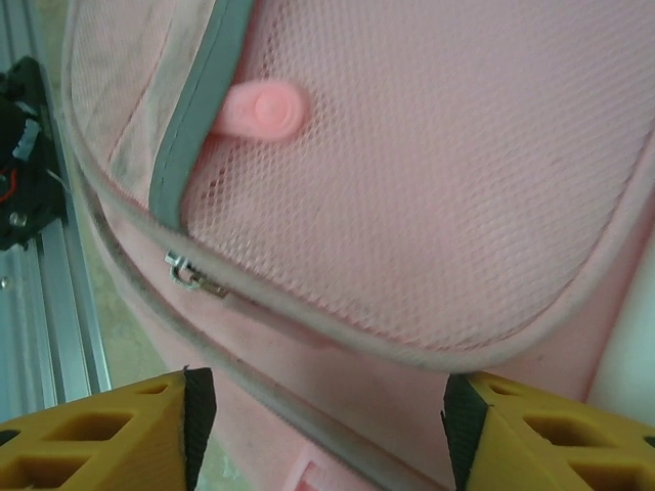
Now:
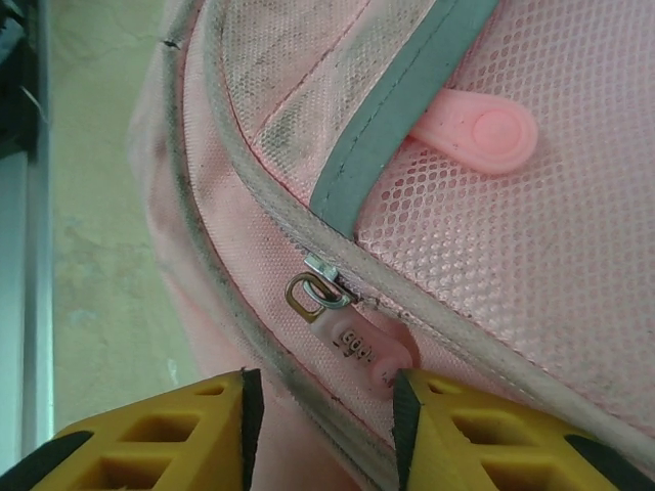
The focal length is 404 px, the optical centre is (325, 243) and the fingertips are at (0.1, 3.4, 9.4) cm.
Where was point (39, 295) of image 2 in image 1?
[89, 321]
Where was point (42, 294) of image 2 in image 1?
[91, 320]
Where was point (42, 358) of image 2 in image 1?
[99, 367]
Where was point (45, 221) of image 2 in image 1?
[83, 266]
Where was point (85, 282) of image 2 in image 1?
[117, 304]
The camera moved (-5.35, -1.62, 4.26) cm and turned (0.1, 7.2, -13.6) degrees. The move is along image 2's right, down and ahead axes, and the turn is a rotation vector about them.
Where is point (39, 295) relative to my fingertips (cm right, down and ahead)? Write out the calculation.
In image 1: (89, 321)
Lens distortion: small
With the camera's turn undone = (89, 321) rotated by (-0.1, -7.2, 13.6) degrees = (2, 260)
Shift in x = 2 - 39 = -37 px
Pixels from centre = 2 - 325 = -323 px
Depth = (focal length * move right - pixels from centre * move ahead) / shift = (404 * (-5.35) - (-323) * 4.26) / (-37) = (-2161.4 - (-1375.98)) / (-37) = -785.42 / (-37) = 21.2 cm
Right of the camera ~ -15.2 cm
Down from the camera ~ 2.8 cm
From the fingertips = (right, down, depth) - fingertips = (-15.2, 2.8, 21.2) - (0.1, 3.4, 9.4) = (-15.3, -0.6, 11.8) cm
Would the fingertips close on that exact spot? no
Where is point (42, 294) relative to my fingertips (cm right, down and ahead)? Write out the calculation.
In image 1: (91, 320)
Lens distortion: small
With the camera's turn undone = (91, 320) rotated by (-0.1, -7.2, 13.6) degrees = (5, 259)
Shift in x = 5 - 42 = -37 px
Pixels from centre = 5 - 325 = -320 px
Depth = (focal length * move right - pixels from centre * move ahead) / shift = (404 * (-5.35) - (-320) * 4.26) / (-37) = (-2161.4 - (-1363.2)) / (-37) = -798.2 / (-37) = 21.6 cm
Right of the camera ~ -15.3 cm
Down from the camera ~ 2.8 cm
From the fingertips = (right, down, depth) - fingertips = (-15.3, 2.8, 21.6) - (0.1, 3.4, 9.4) = (-15.4, -0.6, 12.2) cm
Would the fingertips close on that exact spot? no
